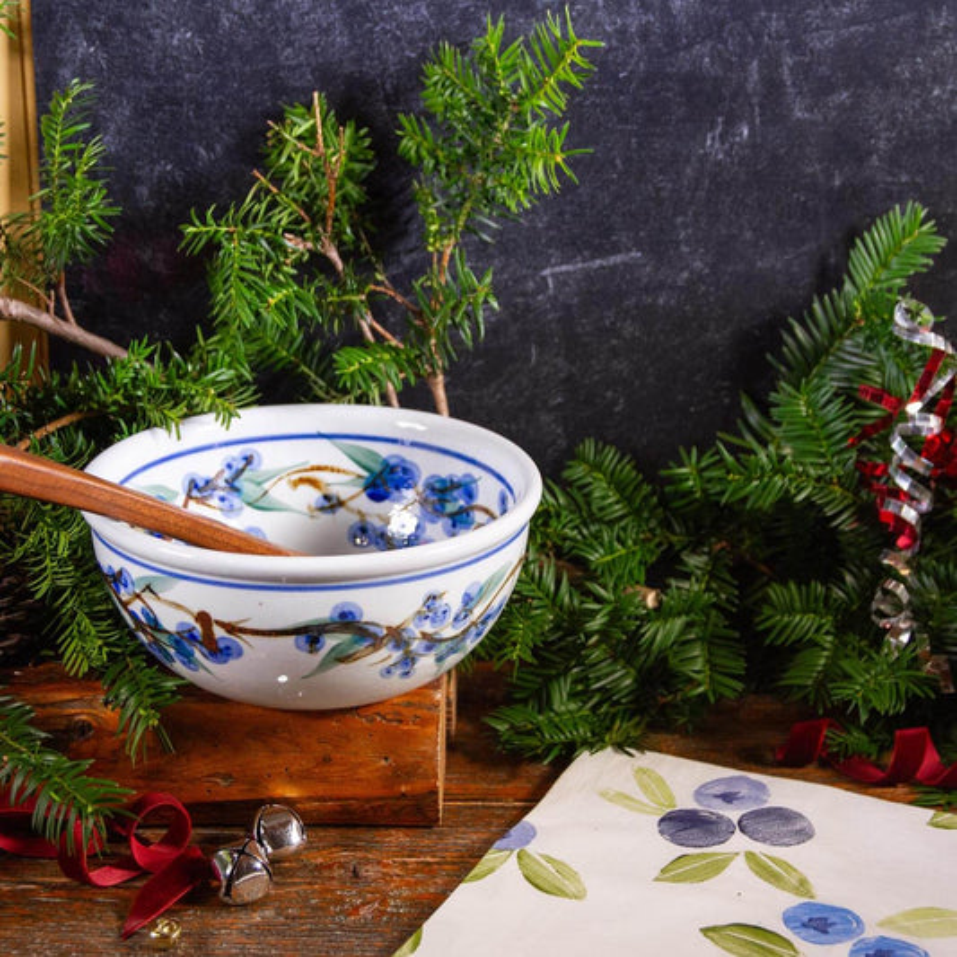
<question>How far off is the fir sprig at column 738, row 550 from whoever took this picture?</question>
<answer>Maybe 99 cm.</answer>
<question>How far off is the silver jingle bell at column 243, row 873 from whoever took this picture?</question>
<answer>Maybe 79 cm.</answer>
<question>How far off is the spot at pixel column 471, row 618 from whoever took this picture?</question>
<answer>Maybe 82 cm.</answer>
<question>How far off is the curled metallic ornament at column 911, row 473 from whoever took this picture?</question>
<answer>Maybe 92 cm.</answer>
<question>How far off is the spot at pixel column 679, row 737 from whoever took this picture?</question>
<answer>Maybe 93 cm.</answer>
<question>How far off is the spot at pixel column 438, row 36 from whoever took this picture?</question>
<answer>Maybe 95 cm.</answer>
